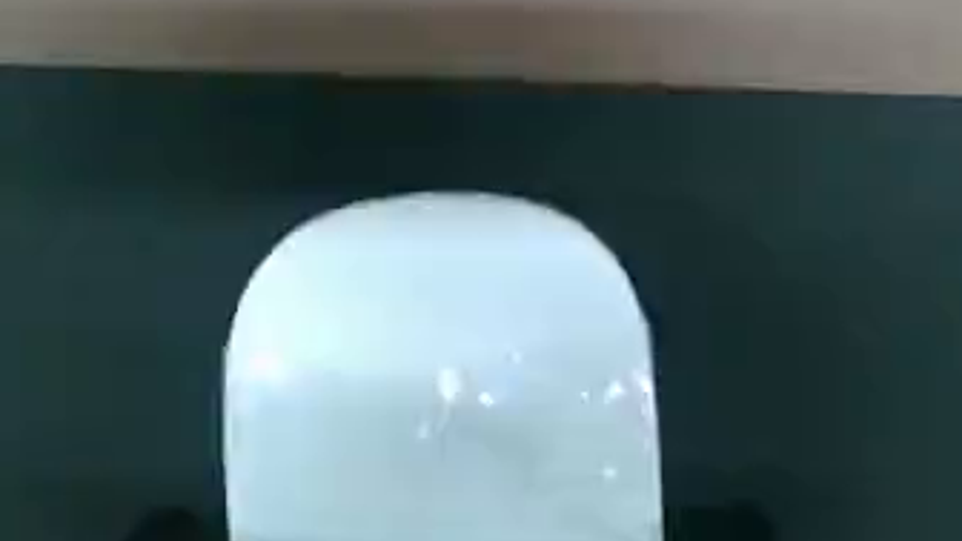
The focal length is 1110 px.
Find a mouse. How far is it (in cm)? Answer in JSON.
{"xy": [442, 390], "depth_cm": 13.4}
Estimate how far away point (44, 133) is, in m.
0.171
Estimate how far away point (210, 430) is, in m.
0.181
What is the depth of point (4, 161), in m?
0.172
